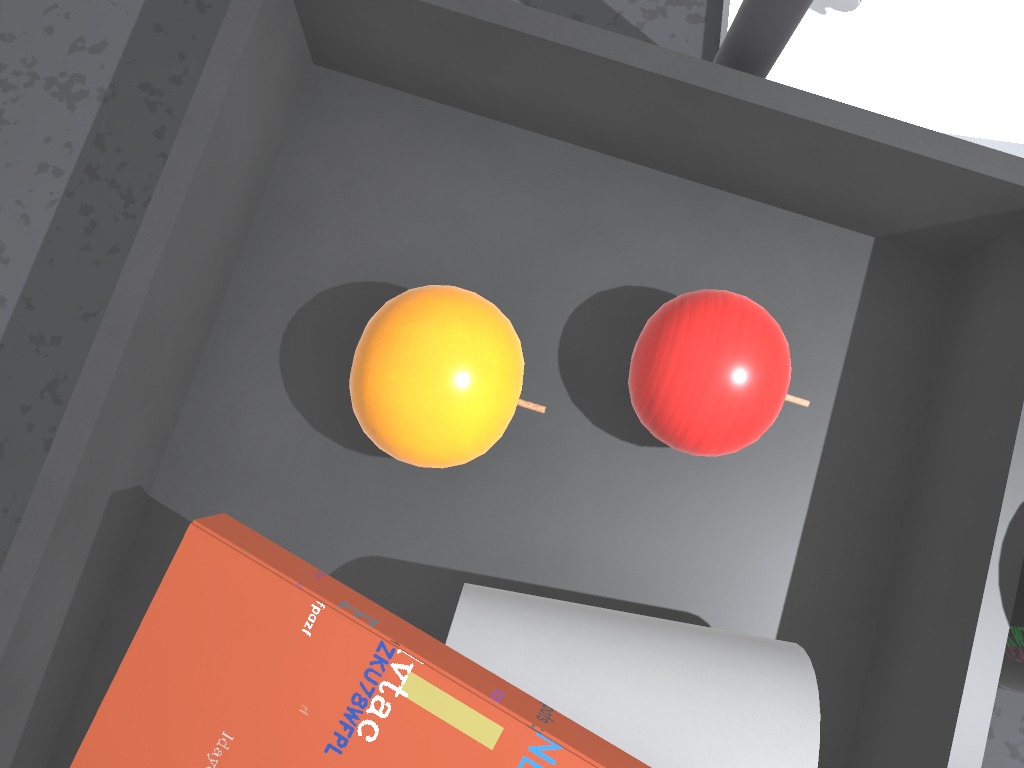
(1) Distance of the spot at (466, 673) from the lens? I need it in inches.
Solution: about 10.6 inches
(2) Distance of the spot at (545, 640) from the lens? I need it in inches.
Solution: about 11.5 inches
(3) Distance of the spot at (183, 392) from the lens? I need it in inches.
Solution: about 14.5 inches
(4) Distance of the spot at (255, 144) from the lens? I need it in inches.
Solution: about 14.2 inches
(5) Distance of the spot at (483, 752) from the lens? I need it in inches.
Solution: about 10.2 inches
